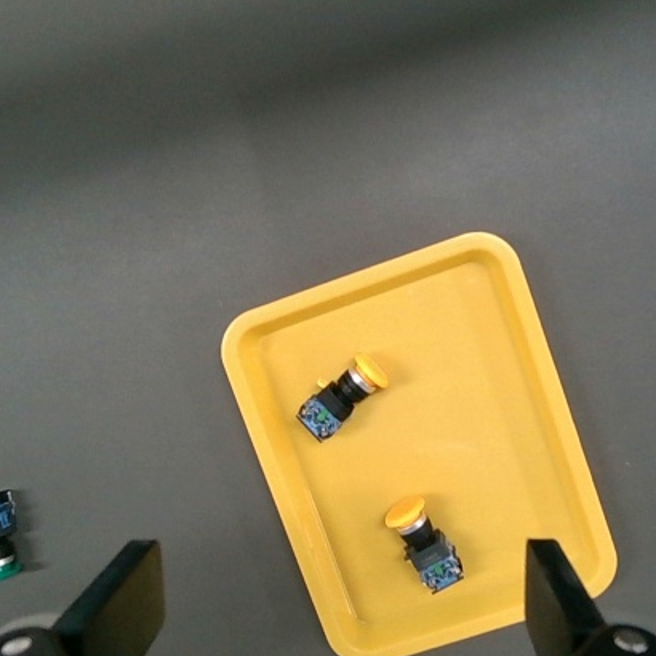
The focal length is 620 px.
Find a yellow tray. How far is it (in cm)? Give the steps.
Position in the image: (469, 429)
Opposite edges: (358, 273), (482, 633)
Apparent size = √((482 - 358)² + (633 - 273)²) = 381 px
True size ≈ 33.3 cm
Distance from the camera = focal length · true size / apparent size = 620 · 33.3 / 381 = 54.2 cm
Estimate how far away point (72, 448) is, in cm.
58.3
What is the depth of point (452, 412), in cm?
55.5
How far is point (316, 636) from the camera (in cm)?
58.4
